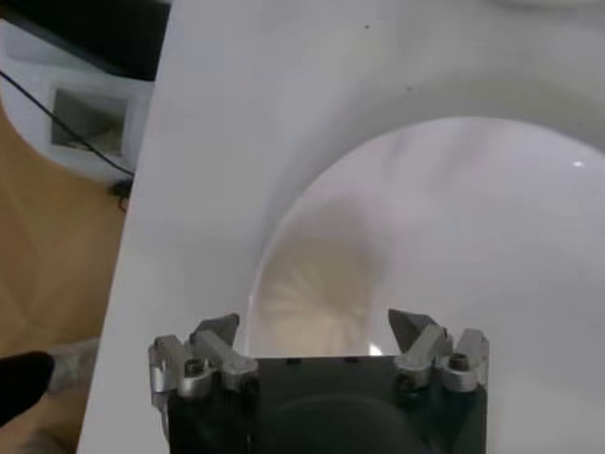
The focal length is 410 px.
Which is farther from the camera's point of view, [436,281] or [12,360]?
[12,360]

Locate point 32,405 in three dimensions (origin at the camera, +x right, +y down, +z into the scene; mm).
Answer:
(-605, 400, 898)

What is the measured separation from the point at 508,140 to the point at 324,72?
0.15 meters

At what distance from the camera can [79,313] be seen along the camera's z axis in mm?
1129

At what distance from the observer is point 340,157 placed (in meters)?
0.32

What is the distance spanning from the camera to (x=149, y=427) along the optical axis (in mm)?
317

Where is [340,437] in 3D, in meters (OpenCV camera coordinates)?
(0.011, 0.061, 0.116)

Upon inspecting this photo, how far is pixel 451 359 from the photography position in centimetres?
15.5

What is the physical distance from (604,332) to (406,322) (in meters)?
0.18

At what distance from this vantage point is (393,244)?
0.30 m

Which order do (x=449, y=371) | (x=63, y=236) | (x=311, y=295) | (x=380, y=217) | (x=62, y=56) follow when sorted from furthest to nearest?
(x=63, y=236) → (x=62, y=56) → (x=380, y=217) → (x=311, y=295) → (x=449, y=371)

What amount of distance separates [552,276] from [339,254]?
0.523 ft

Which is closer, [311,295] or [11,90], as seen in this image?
[311,295]

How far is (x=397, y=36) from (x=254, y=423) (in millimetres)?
302

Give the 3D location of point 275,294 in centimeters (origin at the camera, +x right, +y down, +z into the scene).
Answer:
(-1.7, 4.3, 26.2)

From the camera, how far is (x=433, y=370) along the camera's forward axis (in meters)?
0.15

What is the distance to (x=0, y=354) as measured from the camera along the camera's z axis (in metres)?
1.15

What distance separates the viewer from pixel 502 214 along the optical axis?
0.977ft

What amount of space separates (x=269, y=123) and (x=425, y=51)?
13.6 centimetres

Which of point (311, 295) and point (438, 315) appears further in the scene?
point (438, 315)

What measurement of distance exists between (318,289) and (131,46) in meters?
0.76

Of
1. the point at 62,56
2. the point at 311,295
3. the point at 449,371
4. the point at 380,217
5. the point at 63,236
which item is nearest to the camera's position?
the point at 449,371

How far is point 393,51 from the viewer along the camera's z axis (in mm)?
321
